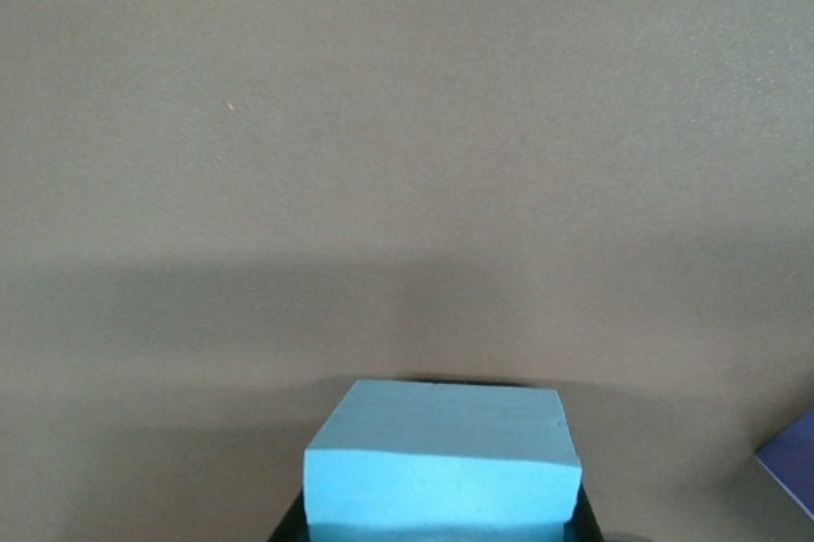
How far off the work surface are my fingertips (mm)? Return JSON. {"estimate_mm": 39}
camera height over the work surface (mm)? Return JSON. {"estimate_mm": 191}
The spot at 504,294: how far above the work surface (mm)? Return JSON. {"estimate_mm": 0}
